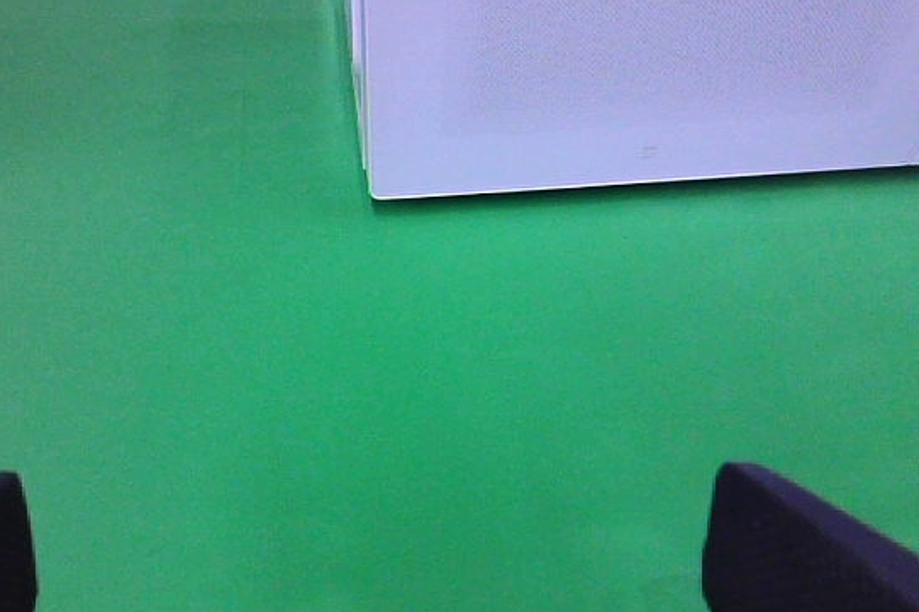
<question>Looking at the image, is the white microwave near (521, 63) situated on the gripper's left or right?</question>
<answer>Right.</answer>
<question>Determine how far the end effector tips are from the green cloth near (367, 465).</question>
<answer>Approx. 11.5 inches.</answer>
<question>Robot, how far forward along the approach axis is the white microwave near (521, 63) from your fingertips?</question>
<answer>Approx. 14.8 inches.</answer>
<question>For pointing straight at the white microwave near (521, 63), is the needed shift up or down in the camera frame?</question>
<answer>Up.</answer>
